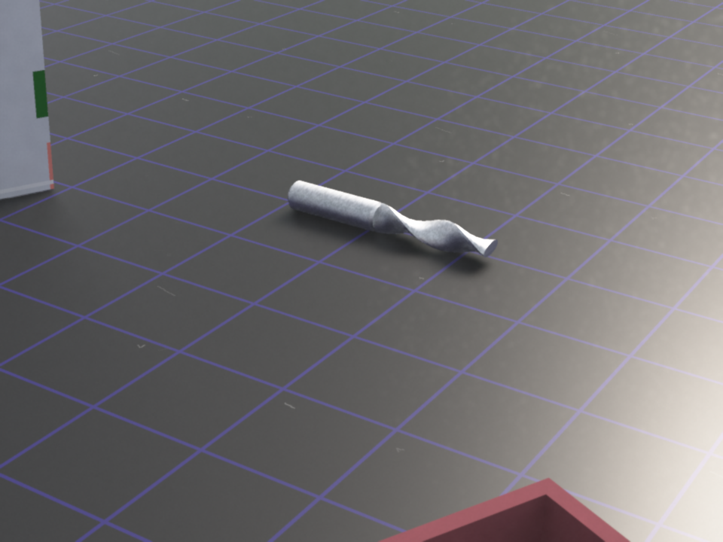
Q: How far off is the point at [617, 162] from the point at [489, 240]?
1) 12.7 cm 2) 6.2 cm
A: 1)
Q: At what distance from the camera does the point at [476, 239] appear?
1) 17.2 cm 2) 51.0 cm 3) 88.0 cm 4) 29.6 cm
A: 2)
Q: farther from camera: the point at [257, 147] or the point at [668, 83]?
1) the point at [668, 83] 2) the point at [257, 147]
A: 1)
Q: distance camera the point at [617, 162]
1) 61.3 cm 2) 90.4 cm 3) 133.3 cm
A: 1)
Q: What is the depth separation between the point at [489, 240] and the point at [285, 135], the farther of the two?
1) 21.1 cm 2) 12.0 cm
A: 2)
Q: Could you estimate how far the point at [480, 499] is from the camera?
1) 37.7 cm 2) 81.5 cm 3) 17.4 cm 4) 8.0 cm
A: 1)
